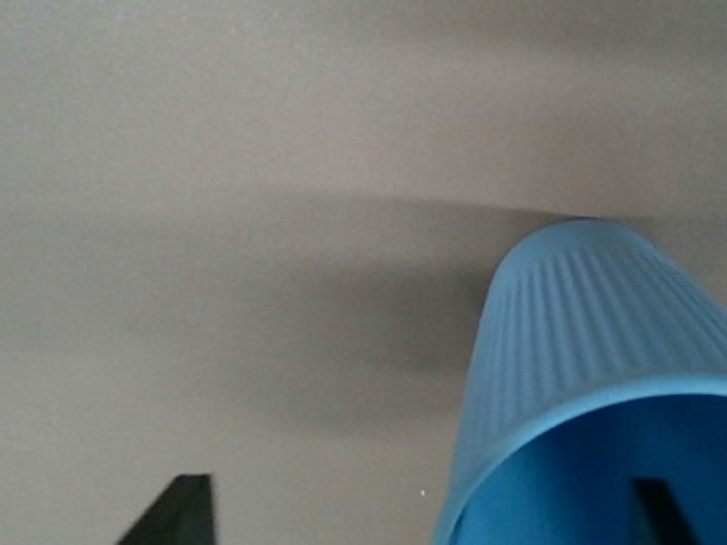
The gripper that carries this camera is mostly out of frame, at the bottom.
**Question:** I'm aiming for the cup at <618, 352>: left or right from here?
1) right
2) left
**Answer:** 1

